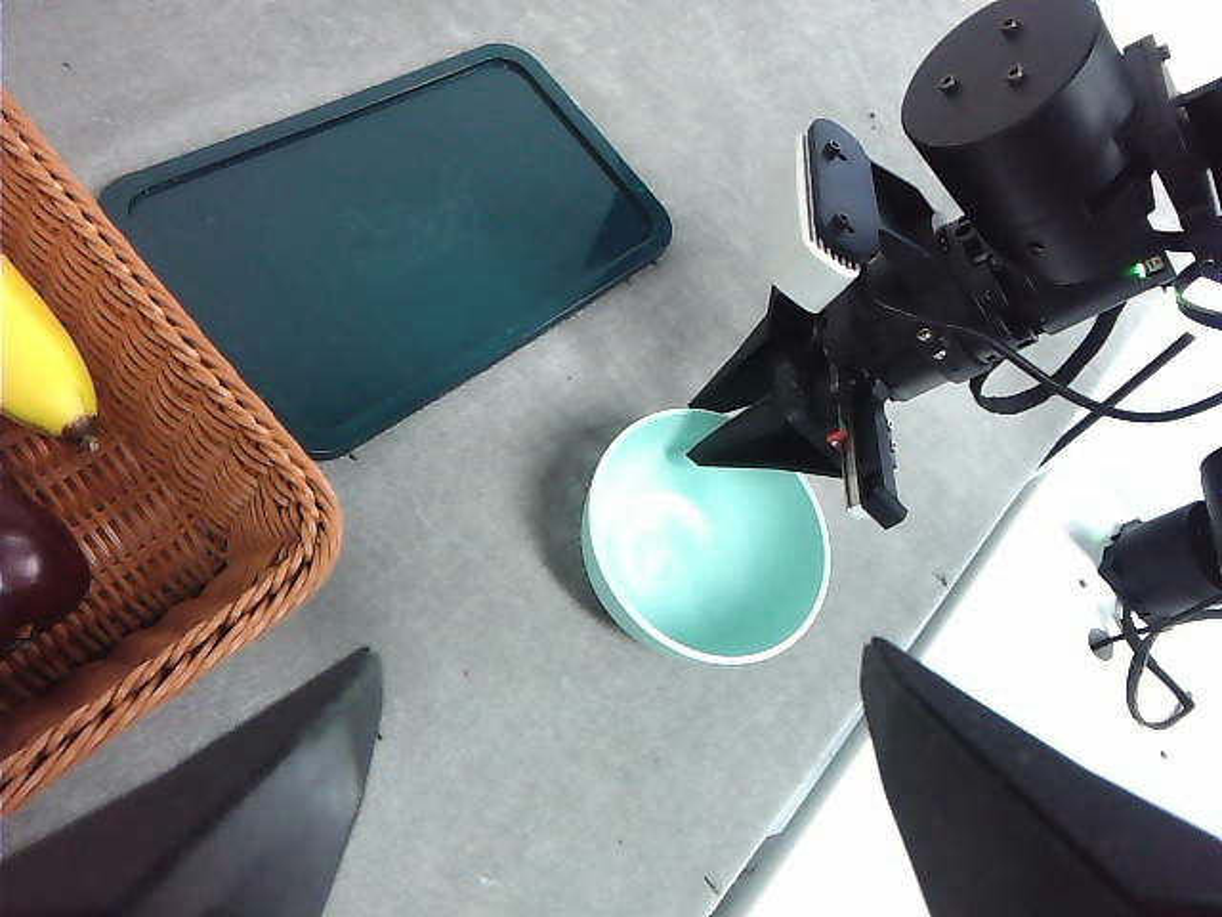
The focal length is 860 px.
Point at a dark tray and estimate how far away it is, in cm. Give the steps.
Pixel: (367, 247)
Edge pixels: (320, 108), (485, 367)
Span in pixels = sqrt((485 - 320)**2 + (367 - 108)**2) = 307 px
Physical span ~ 16.8 cm
Depth = focal length * physical span / span in pixels = 860 * 16.8 / 307 = 47.1 cm
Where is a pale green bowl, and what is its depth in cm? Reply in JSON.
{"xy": [707, 558], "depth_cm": 44.5}
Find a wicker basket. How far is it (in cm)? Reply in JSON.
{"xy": [201, 514], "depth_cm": 34.9}
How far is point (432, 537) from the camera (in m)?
0.40
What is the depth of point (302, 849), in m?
0.10
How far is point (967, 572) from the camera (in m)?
0.51
